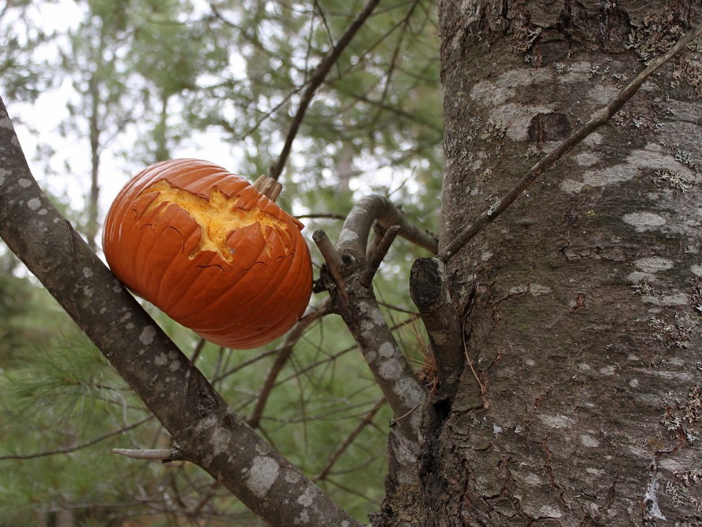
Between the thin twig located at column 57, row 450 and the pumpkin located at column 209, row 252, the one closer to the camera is the pumpkin.
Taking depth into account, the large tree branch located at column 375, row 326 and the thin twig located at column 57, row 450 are 68 cm apart.
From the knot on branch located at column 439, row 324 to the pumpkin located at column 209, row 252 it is 25 cm.
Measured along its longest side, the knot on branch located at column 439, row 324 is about 14 cm.
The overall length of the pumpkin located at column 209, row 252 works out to 24 cm.
